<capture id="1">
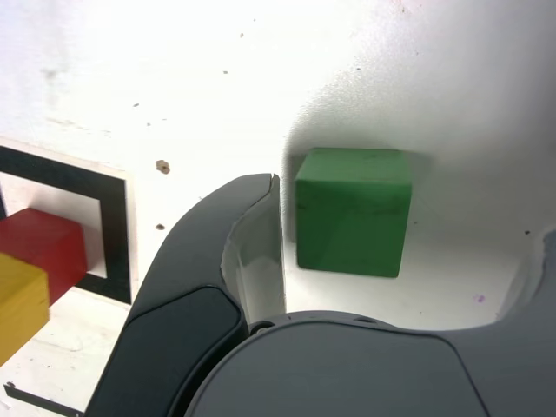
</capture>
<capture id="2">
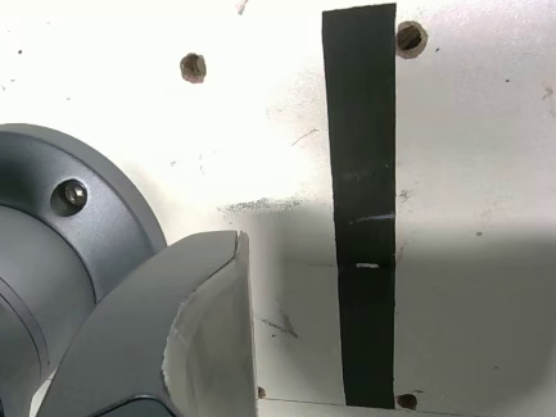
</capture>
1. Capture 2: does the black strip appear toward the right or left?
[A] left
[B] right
B
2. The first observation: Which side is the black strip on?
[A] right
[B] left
B
